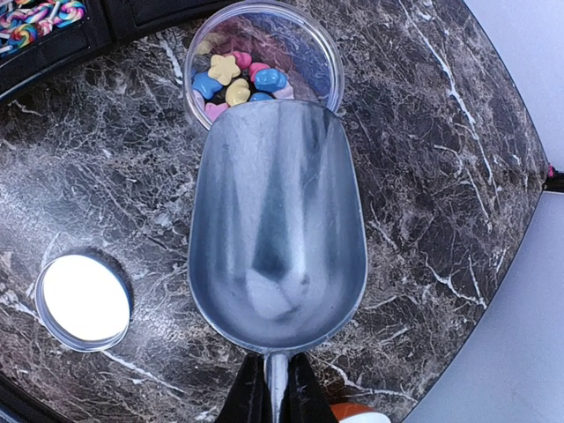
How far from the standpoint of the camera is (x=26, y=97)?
178mm

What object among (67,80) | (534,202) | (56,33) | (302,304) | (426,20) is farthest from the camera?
(534,202)

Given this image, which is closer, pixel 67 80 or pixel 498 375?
pixel 67 80

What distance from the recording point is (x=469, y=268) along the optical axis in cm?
33.8

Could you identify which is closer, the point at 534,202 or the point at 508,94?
the point at 508,94

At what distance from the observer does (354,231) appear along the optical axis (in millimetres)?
103

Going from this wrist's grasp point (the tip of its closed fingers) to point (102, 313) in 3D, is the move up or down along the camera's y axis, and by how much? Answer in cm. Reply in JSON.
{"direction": "down", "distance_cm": 3.3}

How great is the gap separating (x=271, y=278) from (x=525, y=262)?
21.15 inches

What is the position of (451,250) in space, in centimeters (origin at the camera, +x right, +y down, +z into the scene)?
(21.6, 4.7, 32.1)

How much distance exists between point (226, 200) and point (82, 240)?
0.562ft

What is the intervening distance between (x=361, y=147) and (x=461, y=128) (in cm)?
15.4

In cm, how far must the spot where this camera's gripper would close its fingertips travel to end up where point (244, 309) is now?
2.2

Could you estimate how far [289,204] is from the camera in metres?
0.110

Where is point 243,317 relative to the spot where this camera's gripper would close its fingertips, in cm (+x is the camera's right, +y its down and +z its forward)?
(-1.0, -1.8, 0.0)

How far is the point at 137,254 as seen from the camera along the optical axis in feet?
0.730

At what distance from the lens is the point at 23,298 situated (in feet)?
0.637

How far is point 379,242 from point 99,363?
29.3 cm

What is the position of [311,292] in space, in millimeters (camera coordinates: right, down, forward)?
(13, 28, 101)

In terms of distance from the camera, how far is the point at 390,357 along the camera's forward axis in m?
0.315

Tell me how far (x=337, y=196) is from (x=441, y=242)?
0.272 metres

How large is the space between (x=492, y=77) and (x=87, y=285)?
0.534 meters

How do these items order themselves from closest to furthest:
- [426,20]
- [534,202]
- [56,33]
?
1. [56,33]
2. [426,20]
3. [534,202]

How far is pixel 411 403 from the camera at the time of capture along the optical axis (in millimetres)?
346

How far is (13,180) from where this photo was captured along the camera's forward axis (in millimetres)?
183

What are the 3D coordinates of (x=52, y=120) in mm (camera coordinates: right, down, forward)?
(-177, -73, 189)

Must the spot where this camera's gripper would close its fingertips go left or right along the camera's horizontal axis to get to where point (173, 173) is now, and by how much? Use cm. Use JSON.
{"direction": "left", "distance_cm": 7.8}
